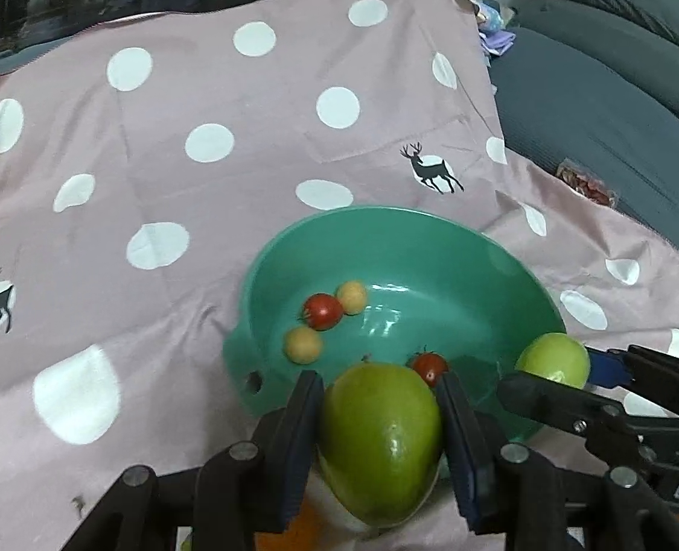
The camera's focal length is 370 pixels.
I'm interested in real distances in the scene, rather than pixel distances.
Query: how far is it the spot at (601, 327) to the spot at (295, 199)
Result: It comes to 39.1 centimeters.
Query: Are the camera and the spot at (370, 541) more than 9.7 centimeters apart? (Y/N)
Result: Y.
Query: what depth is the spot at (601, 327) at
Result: It's about 34.9 centimeters away.
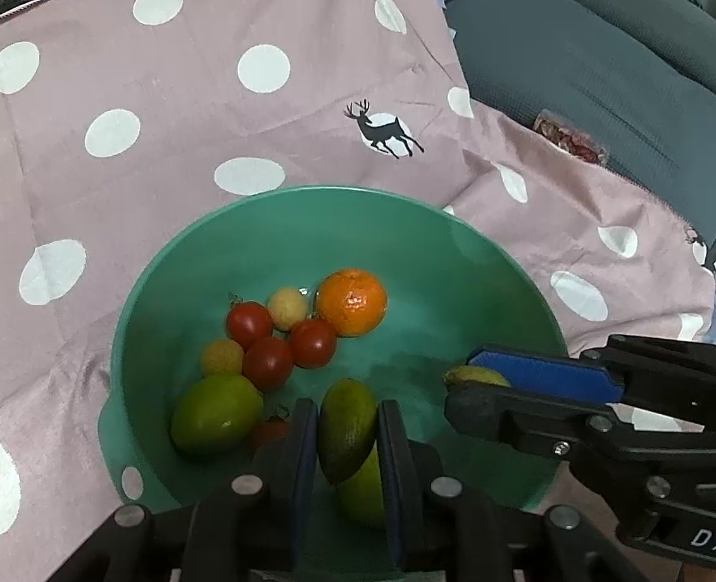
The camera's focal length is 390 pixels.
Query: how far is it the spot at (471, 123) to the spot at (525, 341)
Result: It comes to 44.6 centimeters.
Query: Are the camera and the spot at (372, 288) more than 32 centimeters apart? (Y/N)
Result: N.
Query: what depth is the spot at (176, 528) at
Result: It's about 6.5 centimeters away.
